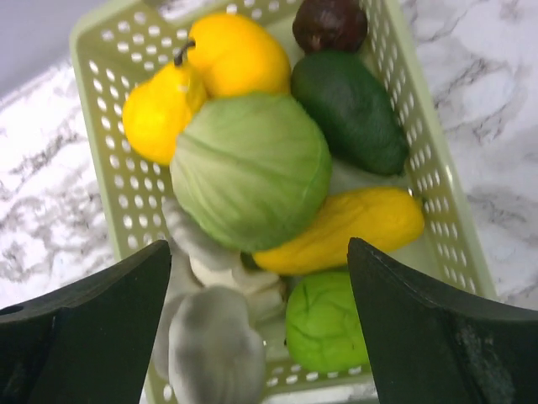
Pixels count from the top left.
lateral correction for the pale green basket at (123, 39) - Left
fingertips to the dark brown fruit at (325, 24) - 16.3 cm
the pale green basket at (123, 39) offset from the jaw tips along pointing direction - 17.5 cm
